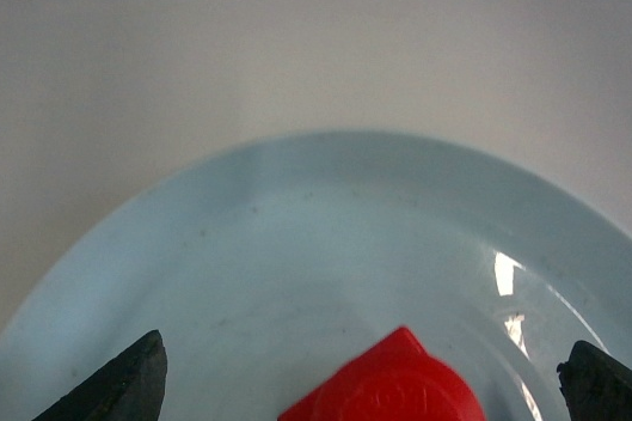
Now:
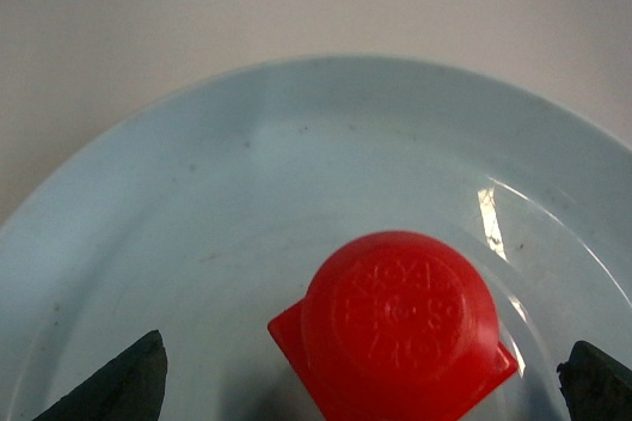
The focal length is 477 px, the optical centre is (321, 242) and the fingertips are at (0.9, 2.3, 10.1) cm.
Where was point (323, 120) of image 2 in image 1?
[327, 188]
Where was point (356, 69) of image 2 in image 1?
[358, 141]
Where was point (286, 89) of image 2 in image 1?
[289, 158]
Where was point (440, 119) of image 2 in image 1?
[440, 188]
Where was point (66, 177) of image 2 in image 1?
[82, 250]
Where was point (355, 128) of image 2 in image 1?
[358, 194]
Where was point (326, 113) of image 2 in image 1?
[330, 181]
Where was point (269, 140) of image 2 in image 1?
[275, 205]
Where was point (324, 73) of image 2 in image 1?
[326, 144]
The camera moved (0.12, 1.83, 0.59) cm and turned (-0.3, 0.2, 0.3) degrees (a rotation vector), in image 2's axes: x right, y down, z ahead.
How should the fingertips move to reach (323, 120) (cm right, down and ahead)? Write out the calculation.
In image 1: (327, 188)
Lens distortion: small
With the camera's turn undone = (327, 188) rotated by (0.3, -0.2, -0.3) degrees = (325, 185)
Shift in y = 185 - 120 = 65 px
Pixels from centre = 185 - 242 = -57 px
Depth = (focal length · move down - pixels from centre · move ahead) / shift = (477 · 1.83 - (-57) · 0.59) / 65 = (872.91 - (-33.63)) / 65 = 906.54 / 65 = 13.9 cm
Right of the camera = (x - centre x) · depth / focal length = (323 - 321) · 13.9 / 477 = 0.1 cm
Down from the camera = (y - centre y) · depth / focal length = (120 - 242) · 13.9 / 477 = -3.6 cm
From the fingertips = (right, down, depth) - fingertips = (0.1, -3.6, 13.9) - (0.9, 2.3, 10.1) = (-0.8, -5.9, 3.8) cm
Is that point where the fingertips would close? no
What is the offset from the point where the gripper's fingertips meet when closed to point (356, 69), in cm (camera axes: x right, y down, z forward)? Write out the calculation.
In image 1: (358, 141)
Lens distortion: small
With the camera's turn undone = (358, 141) rotated by (0.3, -0.2, -0.3) degrees = (356, 138)
Shift in y = 138 - 69 = 69 px
Pixels from centre = 138 - 242 = -104 px
Depth = (focal length · move down - pixels from centre · move ahead) / shift = (477 · 1.83 - (-104) · 0.59) / 69 = (872.91 - (-61.36)) / 69 = 934.27 / 69 = 13.5 cm
Right of the camera = (x - centre x) · depth / focal length = (356 - 321) · 13.5 / 477 = 1.0 cm
Down from the camera = (y - centre y) · depth / focal length = (69 - 242) · 13.5 / 477 = -4.9 cm
From the fingertips = (right, down, depth) - fingertips = (1.0, -4.9, 13.5) - (0.9, 2.3, 10.1) = (0.1, -7.2, 3.4) cm
Is that point where the fingertips would close? no
